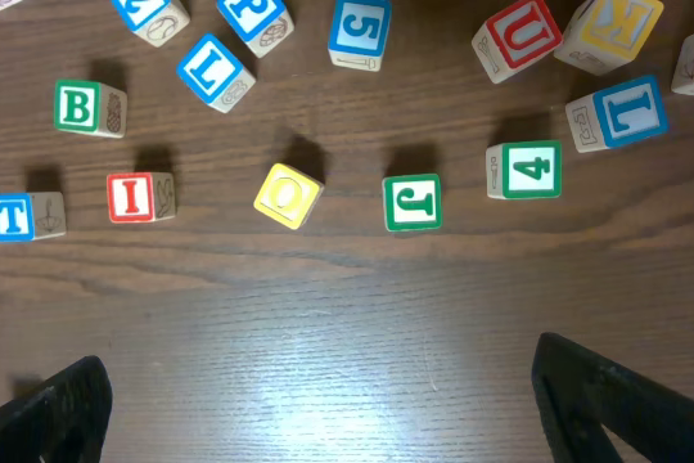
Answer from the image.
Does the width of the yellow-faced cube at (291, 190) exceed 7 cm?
no
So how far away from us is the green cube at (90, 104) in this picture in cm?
25.0
